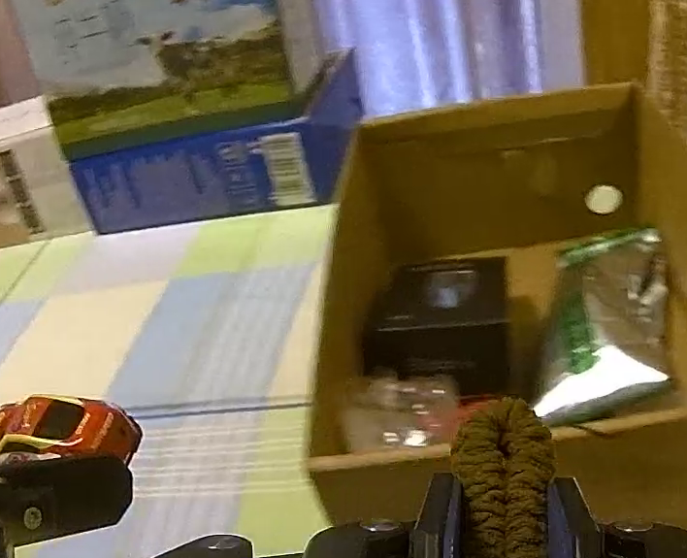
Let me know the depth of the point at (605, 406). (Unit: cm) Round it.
37 cm

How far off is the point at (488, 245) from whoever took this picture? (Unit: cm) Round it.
57 cm

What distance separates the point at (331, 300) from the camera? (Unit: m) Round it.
0.36 m

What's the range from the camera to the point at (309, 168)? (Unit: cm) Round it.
69 cm

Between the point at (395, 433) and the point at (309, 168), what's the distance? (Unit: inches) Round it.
16 in

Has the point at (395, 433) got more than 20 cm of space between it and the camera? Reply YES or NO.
YES

